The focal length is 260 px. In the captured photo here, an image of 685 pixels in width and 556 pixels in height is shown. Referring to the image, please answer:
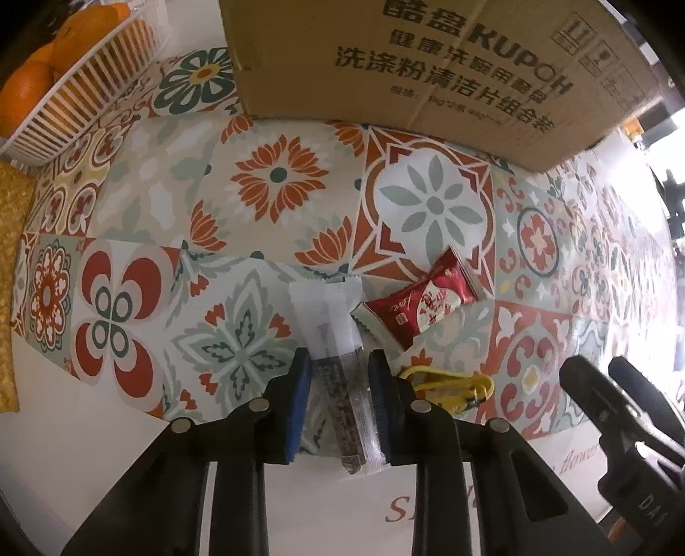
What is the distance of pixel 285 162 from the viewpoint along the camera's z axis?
13.7cm

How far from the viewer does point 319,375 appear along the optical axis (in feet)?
0.381

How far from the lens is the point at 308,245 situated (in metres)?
0.133

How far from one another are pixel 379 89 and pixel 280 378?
0.484 feet

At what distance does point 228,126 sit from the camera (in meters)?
0.136

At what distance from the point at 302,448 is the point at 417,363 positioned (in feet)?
0.253

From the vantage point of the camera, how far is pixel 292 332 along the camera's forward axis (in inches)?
5.05

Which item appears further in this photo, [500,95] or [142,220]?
[142,220]

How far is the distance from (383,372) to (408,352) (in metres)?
0.038

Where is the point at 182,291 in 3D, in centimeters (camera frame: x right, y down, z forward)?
(-8.4, 0.0, 12.4)

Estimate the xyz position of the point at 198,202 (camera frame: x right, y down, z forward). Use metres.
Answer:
(-0.081, -0.050, 0.129)

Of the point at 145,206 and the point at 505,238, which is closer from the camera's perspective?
the point at 145,206

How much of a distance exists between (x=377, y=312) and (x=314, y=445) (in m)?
0.079

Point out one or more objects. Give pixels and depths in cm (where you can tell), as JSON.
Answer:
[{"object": "red snack packet", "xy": [422, 302], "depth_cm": 11.8}, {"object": "yellow clip", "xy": [450, 385], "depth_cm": 11.8}, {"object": "clear-wrapped snack bar", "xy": [343, 402]}, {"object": "white slatted basket", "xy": [92, 92]}, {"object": "patterned tablecloth", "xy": [278, 180], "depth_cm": 13.5}, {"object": "woven yellow mat", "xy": [11, 278]}]

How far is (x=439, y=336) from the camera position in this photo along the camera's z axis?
0.136 metres

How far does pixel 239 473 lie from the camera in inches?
1.99

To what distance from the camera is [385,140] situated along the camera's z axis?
0.474ft

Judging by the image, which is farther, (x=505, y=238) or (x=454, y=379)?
(x=505, y=238)
